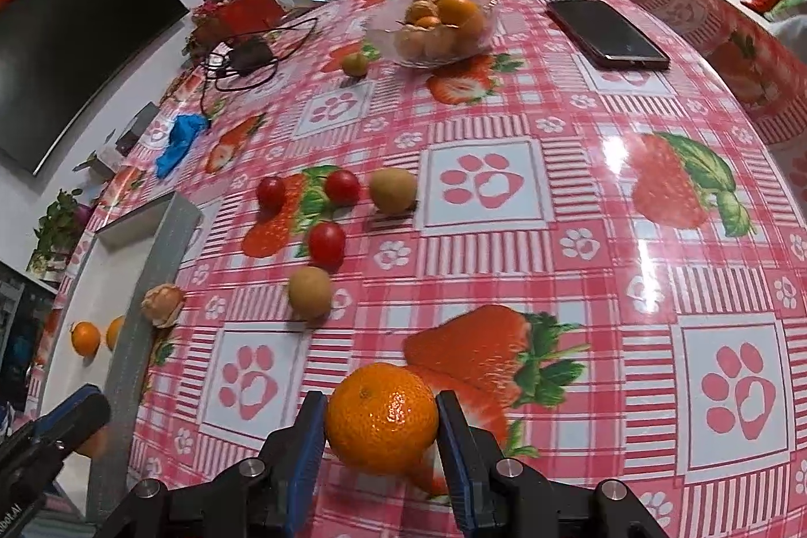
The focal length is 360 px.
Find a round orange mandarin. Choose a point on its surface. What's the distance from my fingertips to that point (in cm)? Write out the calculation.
Where the fingertips would meet: pixel (383, 407), depth ≈ 12.9 cm
Round orange mandarin: pixel (381, 418), depth ≈ 9.7 cm
Forward = object depth − fingertip depth = 9.7 − 12.9 = -3.2 cm
Right of the fingertips ≈ -0.1 cm
Down from the fingertips ≈ -0.6 cm
Straight-line distance = √(forward² + right² + down²) = √((-3.2)² + (-0.1)² + (-0.6)²) = 3.3 cm
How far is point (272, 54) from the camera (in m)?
0.432
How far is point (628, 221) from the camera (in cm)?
14.1
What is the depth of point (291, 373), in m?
0.178
